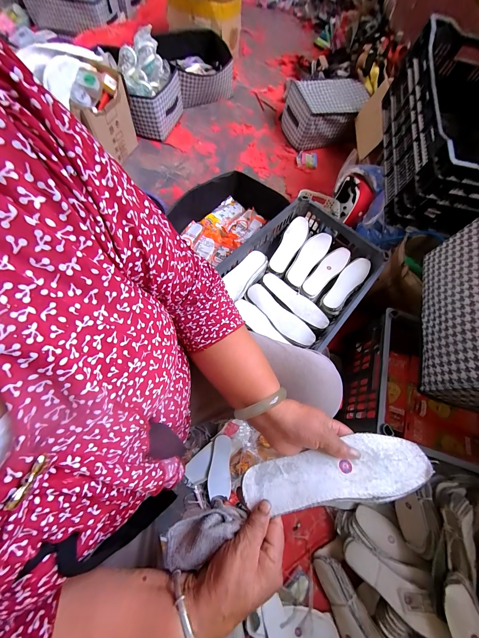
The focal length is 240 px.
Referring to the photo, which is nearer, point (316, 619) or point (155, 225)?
point (155, 225)

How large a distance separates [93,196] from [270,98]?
1.968m

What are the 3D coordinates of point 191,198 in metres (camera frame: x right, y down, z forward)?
(-0.193, -0.479, 0.966)

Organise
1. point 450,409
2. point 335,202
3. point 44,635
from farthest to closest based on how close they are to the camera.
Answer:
point 335,202 > point 450,409 > point 44,635

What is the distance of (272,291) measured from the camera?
2.385 feet

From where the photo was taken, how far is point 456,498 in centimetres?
55.6

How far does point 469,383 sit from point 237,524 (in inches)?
20.08

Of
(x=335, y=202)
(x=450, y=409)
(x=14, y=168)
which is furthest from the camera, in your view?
(x=335, y=202)

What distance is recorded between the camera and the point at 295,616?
0.588m

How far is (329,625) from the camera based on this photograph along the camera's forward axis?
1.927ft

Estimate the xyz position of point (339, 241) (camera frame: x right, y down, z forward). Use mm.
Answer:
(333, -259, 806)

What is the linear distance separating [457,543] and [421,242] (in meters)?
0.856

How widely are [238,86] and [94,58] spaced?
923mm

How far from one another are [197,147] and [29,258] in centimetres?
139.0

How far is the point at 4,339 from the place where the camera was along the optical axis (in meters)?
0.128

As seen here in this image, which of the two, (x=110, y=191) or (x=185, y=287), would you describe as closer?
(x=110, y=191)

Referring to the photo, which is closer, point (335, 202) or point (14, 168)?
point (14, 168)

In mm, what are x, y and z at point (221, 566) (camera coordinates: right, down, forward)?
(-18, 246, 242)

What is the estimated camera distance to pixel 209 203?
1.008 meters

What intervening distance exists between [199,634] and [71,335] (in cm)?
29.1

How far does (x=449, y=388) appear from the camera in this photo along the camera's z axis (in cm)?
52.4

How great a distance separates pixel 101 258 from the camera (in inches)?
6.86

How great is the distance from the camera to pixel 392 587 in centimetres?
57.0
